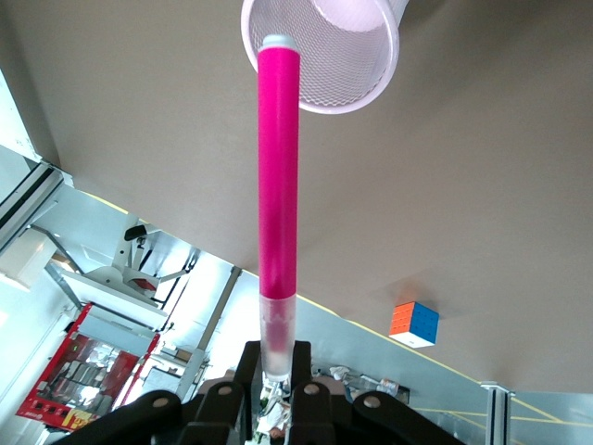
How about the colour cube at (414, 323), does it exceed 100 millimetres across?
no
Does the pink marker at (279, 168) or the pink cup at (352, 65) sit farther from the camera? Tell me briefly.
The pink cup, it's more distant.
